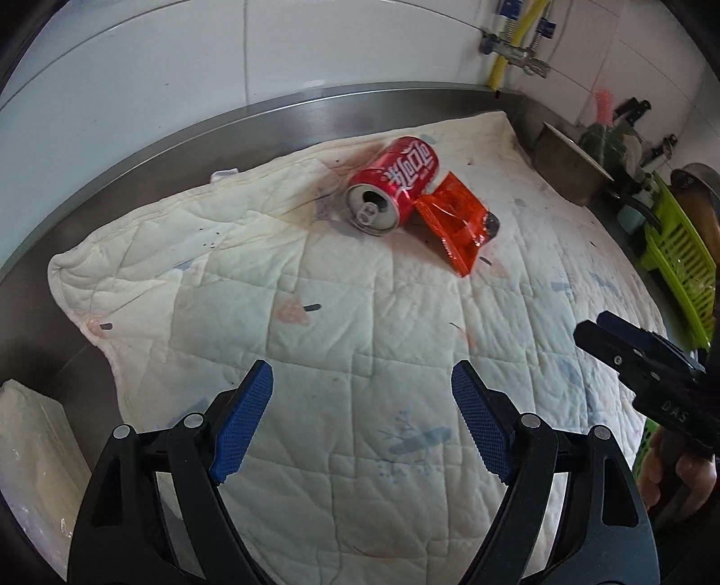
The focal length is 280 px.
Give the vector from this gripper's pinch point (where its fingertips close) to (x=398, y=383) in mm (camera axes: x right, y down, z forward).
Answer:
(27, 33, 63)

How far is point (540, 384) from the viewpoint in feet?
0.675

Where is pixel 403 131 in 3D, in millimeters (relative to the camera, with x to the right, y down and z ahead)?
(52, -197, 301)

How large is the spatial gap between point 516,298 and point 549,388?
9.8cm

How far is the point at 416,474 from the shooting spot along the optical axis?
0.158 m

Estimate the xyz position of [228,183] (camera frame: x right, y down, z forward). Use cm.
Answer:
(-9.9, -8.0, 17.8)

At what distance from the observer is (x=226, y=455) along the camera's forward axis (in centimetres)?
6.3

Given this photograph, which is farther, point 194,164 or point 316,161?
point 316,161

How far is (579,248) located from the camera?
32.7 cm

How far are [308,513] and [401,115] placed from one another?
0.388 metres

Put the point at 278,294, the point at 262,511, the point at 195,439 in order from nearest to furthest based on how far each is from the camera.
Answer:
the point at 195,439 → the point at 262,511 → the point at 278,294

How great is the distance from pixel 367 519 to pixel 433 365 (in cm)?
12.7

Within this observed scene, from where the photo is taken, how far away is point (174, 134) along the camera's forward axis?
14.9cm

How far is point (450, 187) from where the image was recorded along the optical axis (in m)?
0.262

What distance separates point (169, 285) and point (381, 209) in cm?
19.2

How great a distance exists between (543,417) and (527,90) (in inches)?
27.34

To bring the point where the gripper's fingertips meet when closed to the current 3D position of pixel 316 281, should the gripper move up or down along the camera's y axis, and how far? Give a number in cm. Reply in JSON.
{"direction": "up", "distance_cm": 4.3}

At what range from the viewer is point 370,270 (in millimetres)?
244

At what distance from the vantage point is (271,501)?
0.435 ft

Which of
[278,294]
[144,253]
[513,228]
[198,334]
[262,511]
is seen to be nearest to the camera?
[262,511]

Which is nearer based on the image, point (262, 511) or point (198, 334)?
point (262, 511)

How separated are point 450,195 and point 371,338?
0.160m

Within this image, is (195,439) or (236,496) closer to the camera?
(195,439)

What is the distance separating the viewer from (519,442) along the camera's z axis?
64 mm

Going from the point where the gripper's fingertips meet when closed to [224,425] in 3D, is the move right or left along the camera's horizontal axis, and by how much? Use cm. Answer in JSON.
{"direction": "left", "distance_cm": 4.1}

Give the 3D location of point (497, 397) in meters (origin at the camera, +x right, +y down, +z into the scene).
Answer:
(0.047, 0.037, 0.084)

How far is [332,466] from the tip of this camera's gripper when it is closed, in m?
0.085
